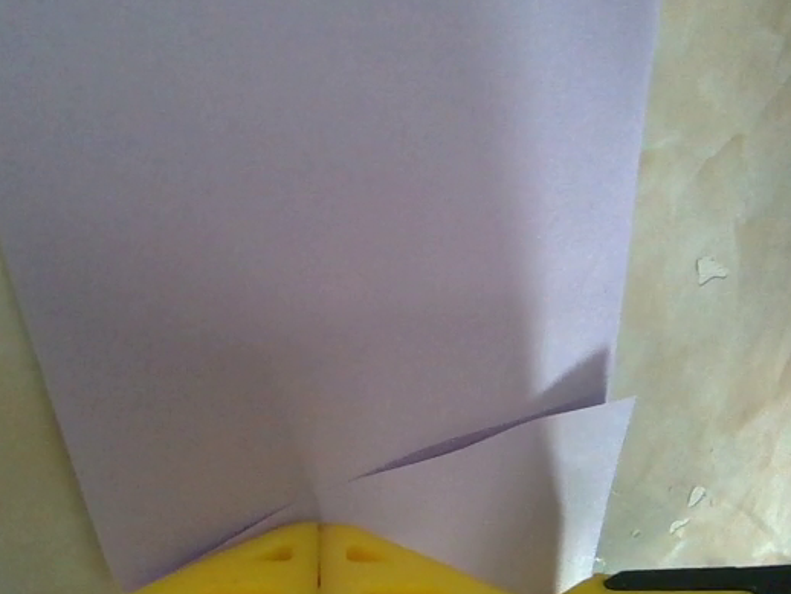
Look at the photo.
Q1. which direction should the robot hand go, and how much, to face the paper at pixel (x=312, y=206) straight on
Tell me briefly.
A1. Shift 0.1 centimeters to the left and 5.2 centimeters up.

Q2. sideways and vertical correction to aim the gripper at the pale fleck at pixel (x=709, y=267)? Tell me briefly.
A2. Just 9.3 centimeters to the right and 2.4 centimeters up.

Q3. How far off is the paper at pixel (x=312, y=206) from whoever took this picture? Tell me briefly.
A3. The paper at pixel (x=312, y=206) sits about 7.9 centimeters away.

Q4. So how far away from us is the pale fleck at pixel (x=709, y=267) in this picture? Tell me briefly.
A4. About 14.2 centimeters from the camera.

